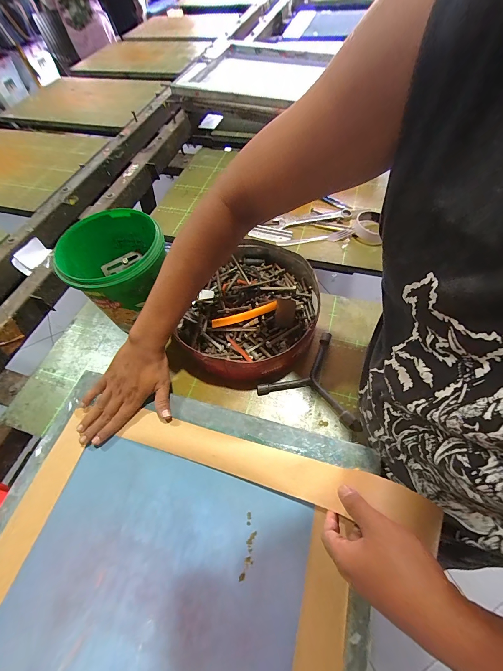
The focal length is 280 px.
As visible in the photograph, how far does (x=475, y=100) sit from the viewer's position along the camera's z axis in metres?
0.162

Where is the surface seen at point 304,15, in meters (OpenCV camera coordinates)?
(0.308, -1.849, 1.597)

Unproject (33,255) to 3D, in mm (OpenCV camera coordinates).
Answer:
(-524, -191, 664)

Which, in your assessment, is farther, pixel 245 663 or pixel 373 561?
pixel 245 663

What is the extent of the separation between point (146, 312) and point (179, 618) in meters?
0.361

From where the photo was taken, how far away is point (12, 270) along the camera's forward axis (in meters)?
0.626

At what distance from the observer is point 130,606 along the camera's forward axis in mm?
312

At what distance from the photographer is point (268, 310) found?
503 mm

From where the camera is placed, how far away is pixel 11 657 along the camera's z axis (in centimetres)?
29.4

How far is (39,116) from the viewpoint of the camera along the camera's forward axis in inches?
42.43

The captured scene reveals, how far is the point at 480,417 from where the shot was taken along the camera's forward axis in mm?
210

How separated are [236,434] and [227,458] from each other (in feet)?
0.115

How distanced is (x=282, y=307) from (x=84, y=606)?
0.474m

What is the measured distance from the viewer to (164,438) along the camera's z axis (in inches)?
15.70

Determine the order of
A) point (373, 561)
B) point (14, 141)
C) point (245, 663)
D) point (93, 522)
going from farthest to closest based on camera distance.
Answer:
point (14, 141) > point (93, 522) > point (245, 663) > point (373, 561)

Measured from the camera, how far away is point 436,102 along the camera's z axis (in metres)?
0.172

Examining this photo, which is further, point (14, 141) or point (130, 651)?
point (14, 141)

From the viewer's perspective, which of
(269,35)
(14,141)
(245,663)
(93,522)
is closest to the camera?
(245,663)

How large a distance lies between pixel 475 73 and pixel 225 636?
0.514 m

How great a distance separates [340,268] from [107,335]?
50.2 cm

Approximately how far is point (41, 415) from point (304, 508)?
0.441 metres

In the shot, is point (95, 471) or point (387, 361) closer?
point (387, 361)

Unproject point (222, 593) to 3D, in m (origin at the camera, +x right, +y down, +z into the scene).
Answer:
(-0.033, 0.292, 0.312)
